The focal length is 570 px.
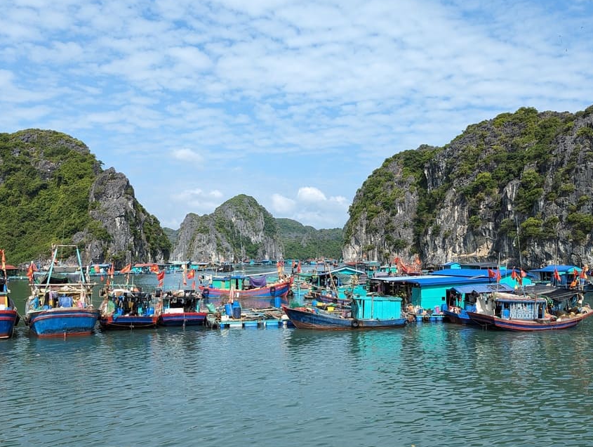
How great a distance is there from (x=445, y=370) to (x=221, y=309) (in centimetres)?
3151

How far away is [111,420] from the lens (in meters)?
22.5

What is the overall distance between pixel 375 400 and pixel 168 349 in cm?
1967

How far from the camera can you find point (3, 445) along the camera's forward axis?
1967 centimetres

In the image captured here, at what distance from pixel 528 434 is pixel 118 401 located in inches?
684

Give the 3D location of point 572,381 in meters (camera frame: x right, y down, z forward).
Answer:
(14.06, 8.06, 27.94)

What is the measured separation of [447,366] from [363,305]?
53.4ft

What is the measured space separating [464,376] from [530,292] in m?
25.9

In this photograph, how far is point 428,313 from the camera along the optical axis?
176 ft

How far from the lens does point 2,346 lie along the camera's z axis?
40860 millimetres

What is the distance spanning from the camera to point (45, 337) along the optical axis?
44530mm

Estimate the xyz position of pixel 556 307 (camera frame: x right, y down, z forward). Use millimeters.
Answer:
(24847, 8060, 52999)

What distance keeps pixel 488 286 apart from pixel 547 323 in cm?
1001

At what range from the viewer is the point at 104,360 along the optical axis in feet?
117

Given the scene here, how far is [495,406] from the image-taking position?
23744 mm

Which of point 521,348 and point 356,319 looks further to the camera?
point 356,319

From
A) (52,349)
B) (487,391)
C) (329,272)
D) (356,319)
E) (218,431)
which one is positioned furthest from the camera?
(329,272)

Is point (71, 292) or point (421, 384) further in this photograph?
point (71, 292)

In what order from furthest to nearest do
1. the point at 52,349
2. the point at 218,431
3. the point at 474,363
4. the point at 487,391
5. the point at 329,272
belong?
1. the point at 329,272
2. the point at 52,349
3. the point at 474,363
4. the point at 487,391
5. the point at 218,431

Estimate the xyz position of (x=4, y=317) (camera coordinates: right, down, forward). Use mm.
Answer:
(-21950, 7123, 43117)

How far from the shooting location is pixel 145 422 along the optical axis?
22183 millimetres

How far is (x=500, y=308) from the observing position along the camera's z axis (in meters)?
47.7
